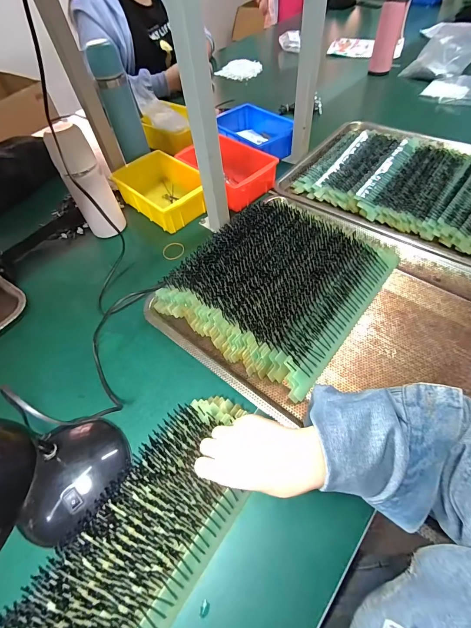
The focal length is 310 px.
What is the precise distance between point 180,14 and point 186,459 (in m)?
0.51

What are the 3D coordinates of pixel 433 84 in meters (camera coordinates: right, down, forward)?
(0.583, -0.674, 0.903)

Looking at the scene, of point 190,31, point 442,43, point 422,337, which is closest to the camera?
point 190,31

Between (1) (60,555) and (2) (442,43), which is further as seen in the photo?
(2) (442,43)

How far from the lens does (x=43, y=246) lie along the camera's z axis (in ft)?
2.04

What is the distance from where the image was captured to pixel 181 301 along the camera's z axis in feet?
1.62

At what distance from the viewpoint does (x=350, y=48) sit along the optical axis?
1.17 metres

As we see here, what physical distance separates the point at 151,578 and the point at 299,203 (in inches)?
23.98

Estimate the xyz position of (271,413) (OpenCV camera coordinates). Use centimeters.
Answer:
(4.5, 12.4, 38.3)

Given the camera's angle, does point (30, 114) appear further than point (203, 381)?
Yes

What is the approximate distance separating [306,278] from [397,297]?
0.15m

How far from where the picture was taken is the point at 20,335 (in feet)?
1.65

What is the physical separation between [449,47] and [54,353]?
1.37 meters

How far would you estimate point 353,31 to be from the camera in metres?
1.82

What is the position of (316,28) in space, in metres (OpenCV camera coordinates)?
(0.145, -0.513, 0.551)

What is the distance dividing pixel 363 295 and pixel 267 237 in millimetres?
187

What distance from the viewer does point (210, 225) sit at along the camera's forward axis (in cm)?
62.2

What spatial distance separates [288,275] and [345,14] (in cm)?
182.2

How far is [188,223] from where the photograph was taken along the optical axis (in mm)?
633

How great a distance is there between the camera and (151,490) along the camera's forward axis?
13.10 inches

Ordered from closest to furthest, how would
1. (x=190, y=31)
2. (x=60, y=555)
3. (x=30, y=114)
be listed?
(x=60, y=555) < (x=190, y=31) < (x=30, y=114)

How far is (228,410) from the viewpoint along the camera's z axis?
397 mm
